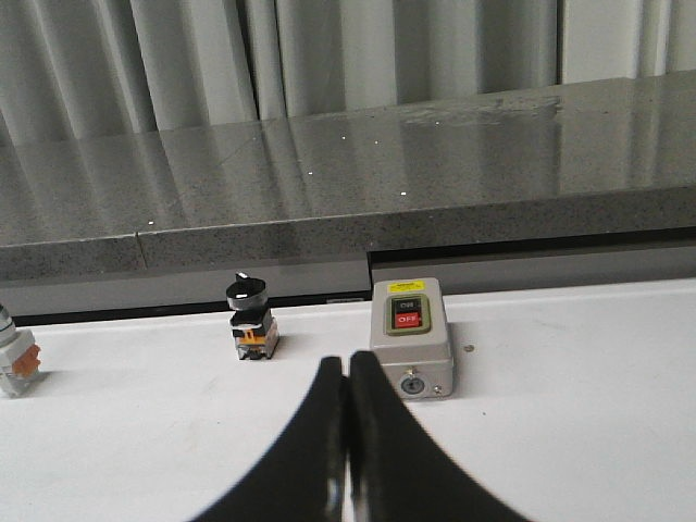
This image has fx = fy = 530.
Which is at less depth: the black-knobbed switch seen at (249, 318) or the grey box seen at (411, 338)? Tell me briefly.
The nearer one is the grey box.
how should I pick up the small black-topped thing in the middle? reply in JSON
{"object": "small black-topped part", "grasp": "pinch the sides of the body below the knob", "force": "light", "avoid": "pressing or twisting the knob"}
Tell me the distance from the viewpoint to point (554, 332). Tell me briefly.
Maybe 45.0 centimetres.
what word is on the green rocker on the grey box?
Rocker's red, it reads OFF
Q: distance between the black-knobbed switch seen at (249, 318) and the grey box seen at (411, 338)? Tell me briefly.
~14.6 centimetres
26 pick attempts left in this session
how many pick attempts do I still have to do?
You have 26 pick attempts left.
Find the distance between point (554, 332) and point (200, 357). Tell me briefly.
The distance is about 30.8 centimetres.
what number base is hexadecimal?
Base 16
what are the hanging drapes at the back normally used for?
They're normally used to block light or give privacy.
